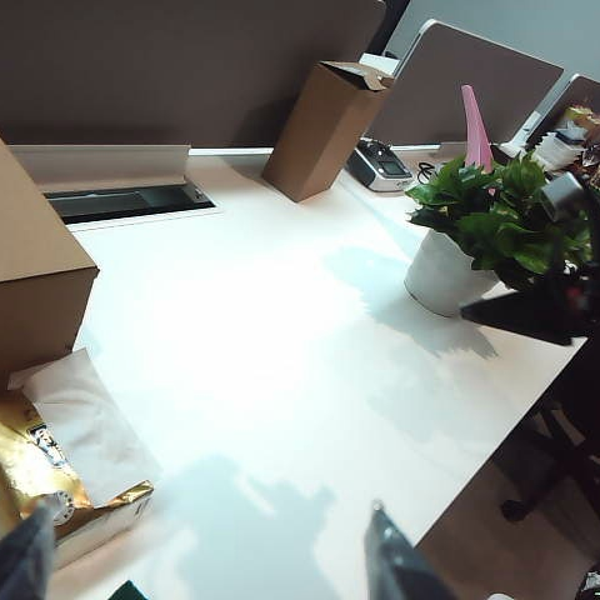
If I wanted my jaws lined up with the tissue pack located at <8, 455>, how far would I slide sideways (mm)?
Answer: left by 181 mm
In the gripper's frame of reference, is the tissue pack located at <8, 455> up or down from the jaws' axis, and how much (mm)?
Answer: down by 222 mm
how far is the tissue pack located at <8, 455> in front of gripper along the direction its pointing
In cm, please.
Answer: 24.4 cm
